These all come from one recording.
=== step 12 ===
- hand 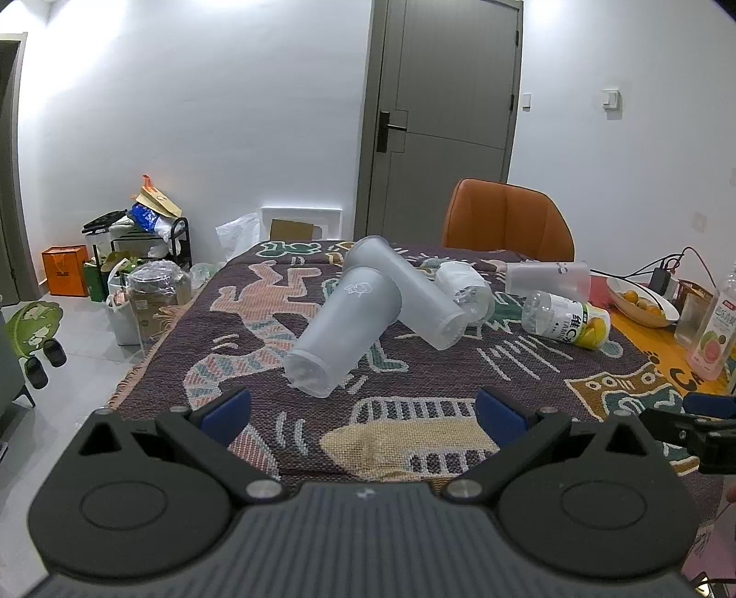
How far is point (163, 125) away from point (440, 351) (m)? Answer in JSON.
{"estimate_m": 1.984}
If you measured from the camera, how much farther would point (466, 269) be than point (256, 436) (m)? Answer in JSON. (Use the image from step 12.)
{"estimate_m": 0.214}
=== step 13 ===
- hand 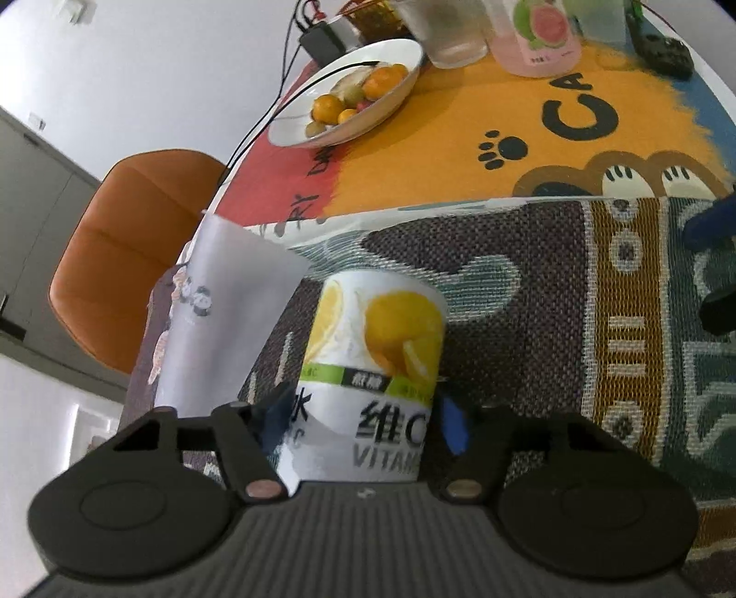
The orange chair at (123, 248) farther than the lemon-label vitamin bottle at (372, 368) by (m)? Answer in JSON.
{"estimate_m": 0.429}
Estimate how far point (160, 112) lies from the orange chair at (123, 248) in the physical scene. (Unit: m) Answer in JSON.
{"estimate_m": 0.539}
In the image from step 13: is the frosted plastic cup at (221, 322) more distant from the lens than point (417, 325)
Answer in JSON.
{"estimate": true}
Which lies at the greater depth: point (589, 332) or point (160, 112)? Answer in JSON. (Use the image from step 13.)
{"estimate": "point (160, 112)"}
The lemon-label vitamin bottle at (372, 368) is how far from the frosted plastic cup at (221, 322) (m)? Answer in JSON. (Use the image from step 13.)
{"estimate_m": 0.119}
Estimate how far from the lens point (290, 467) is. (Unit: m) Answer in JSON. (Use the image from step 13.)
{"estimate_m": 0.120}
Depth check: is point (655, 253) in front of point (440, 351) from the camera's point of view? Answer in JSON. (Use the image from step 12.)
{"estimate": false}
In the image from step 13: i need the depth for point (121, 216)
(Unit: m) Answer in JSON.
{"estimate_m": 0.546}
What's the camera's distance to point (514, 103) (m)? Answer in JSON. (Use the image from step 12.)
{"estimate_m": 1.593}
